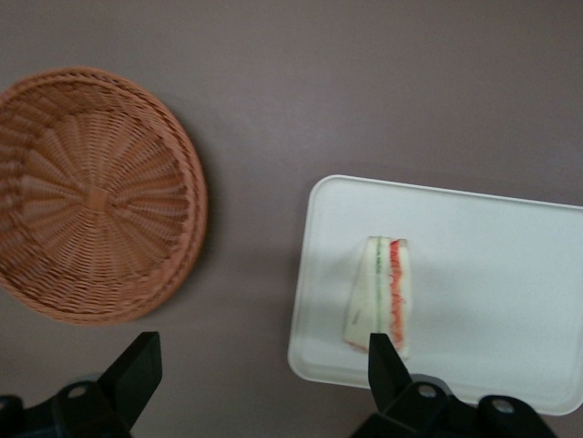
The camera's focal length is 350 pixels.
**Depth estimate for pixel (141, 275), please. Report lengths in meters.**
0.445 m or so.

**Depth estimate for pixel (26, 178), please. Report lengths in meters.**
0.443 m or so.

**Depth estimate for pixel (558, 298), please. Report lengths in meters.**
0.438 m or so.

